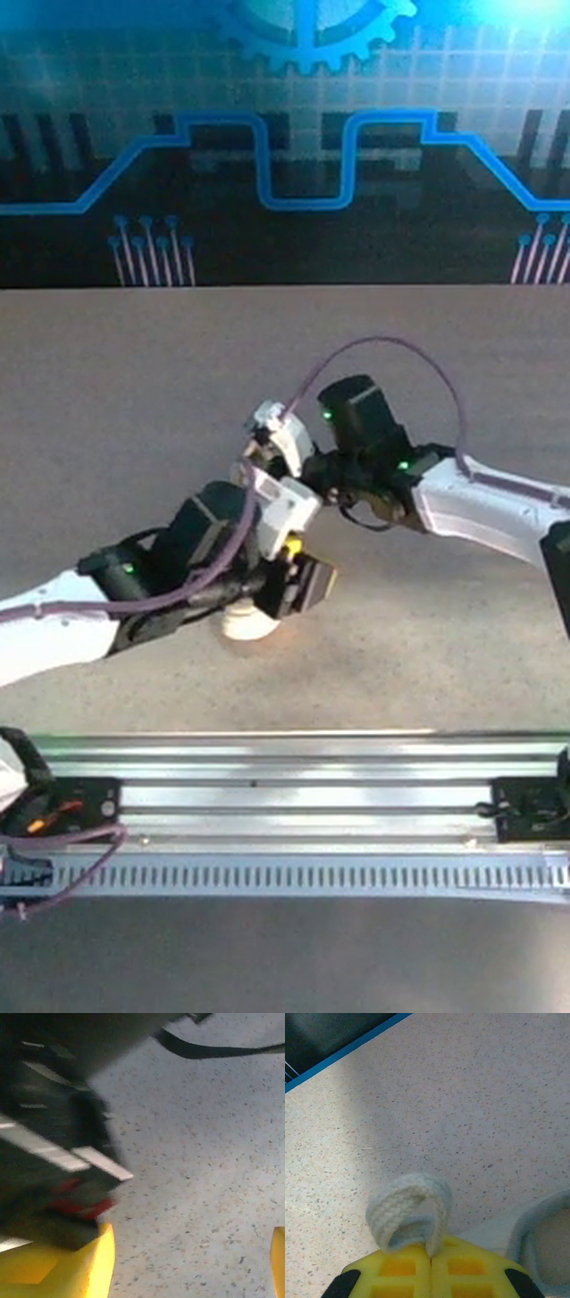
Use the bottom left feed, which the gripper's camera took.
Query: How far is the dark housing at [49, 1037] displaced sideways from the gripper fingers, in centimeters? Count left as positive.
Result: 2.6
